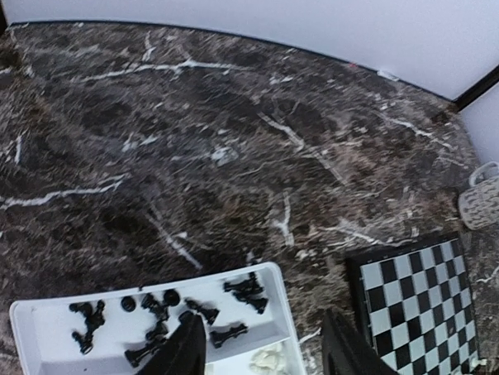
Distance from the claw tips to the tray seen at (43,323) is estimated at 26cm.
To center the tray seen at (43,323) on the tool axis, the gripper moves 22cm left and 13cm down.
